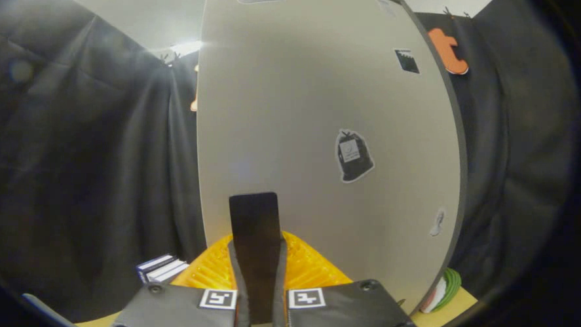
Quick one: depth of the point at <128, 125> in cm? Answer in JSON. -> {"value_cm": 66.2}
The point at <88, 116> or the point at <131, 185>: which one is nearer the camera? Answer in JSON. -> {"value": "point at <88, 116>"}
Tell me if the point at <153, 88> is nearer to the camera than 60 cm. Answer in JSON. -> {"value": false}
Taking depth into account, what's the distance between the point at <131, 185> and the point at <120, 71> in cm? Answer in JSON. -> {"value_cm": 52.6}
